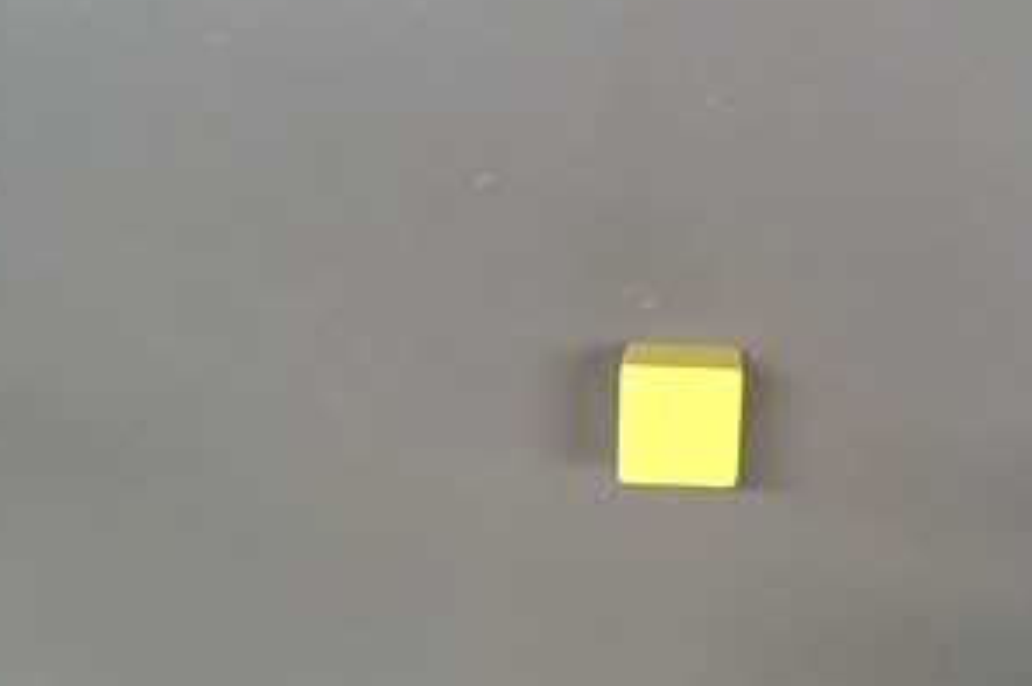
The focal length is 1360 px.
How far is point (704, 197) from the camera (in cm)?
59.0
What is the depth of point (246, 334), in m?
0.606
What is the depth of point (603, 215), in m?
0.592
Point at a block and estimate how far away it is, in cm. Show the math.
Position in the image: (683, 414)
Opposite edges: (617, 414), (743, 414)
Size in the image = 743 - 617 = 126 px
Actual size ≈ 5.1 cm
Depth = focal length · actual size / size in the image = 1360 · 5.1 / 126 = 55.0 cm
